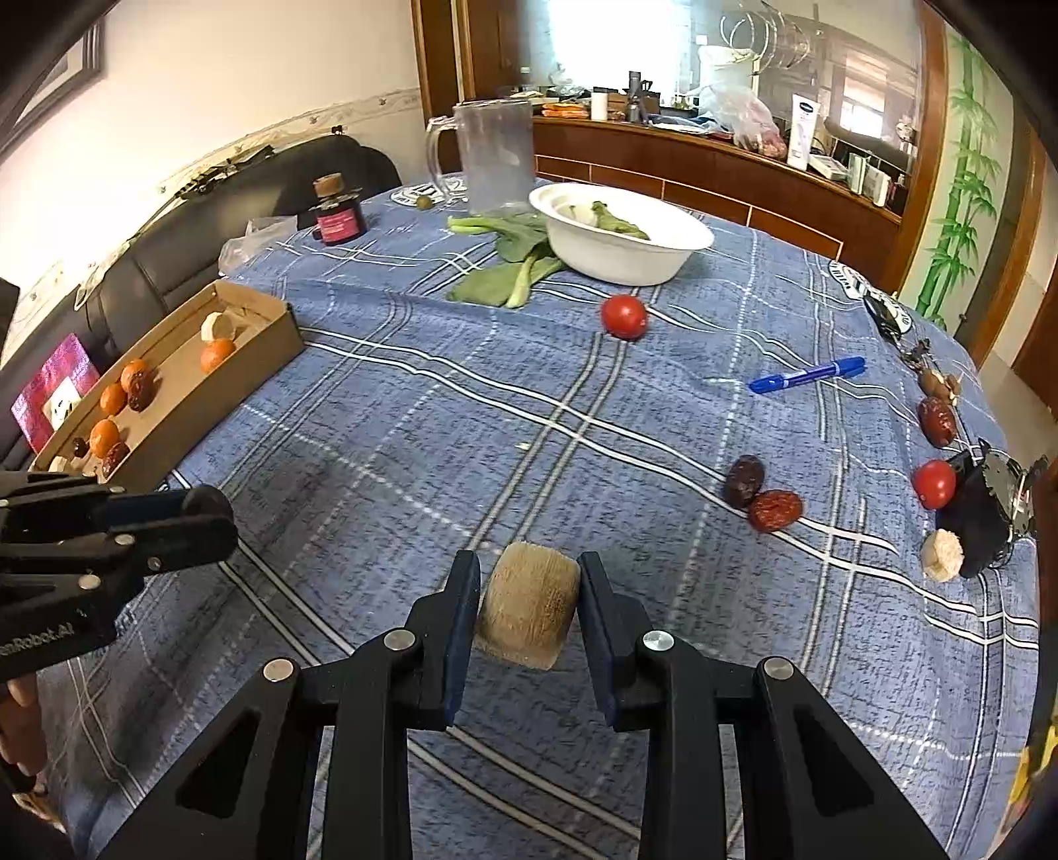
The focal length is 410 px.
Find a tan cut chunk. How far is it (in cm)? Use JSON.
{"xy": [528, 613], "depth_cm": 10.0}
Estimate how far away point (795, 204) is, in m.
0.537
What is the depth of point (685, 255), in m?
0.261
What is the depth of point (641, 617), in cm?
8.9
